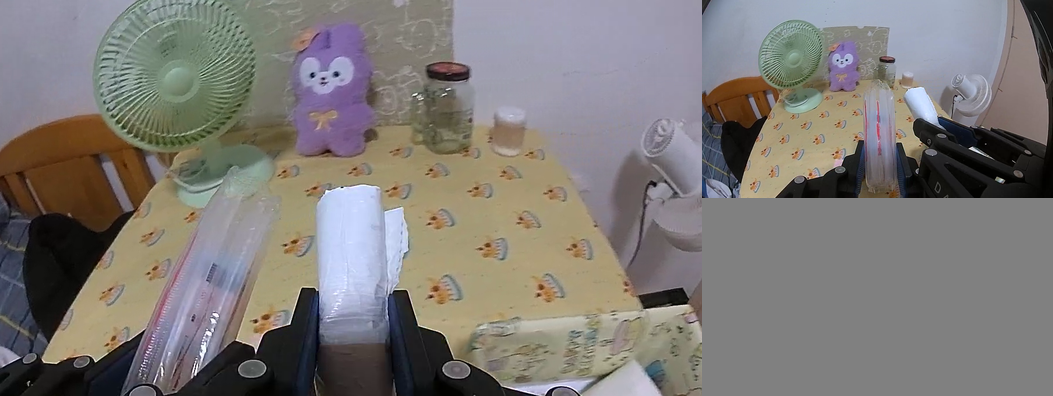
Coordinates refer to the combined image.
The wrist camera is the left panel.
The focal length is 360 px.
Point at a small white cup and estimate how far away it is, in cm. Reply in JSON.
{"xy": [509, 124], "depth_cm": 52.8}
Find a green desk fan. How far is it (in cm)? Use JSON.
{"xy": [177, 92], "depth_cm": 36.2}
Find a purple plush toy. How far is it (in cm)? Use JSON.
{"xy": [335, 92], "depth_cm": 54.3}
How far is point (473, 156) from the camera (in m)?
0.564
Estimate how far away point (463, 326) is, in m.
0.320
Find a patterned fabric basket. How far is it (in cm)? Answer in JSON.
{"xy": [590, 337], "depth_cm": 20.2}
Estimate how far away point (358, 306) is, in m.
0.110
